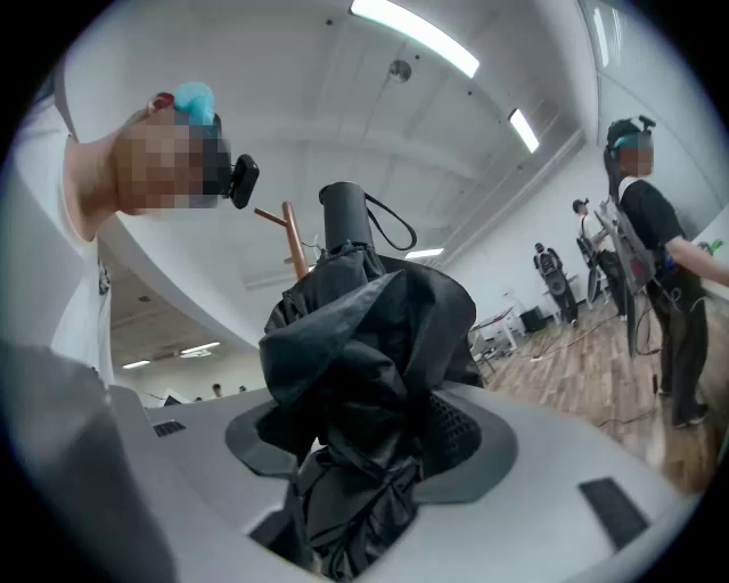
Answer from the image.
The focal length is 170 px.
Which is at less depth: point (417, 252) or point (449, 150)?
point (449, 150)
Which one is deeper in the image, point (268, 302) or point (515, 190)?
point (268, 302)
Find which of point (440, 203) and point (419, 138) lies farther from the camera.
point (440, 203)
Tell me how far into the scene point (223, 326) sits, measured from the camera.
7.9 feet
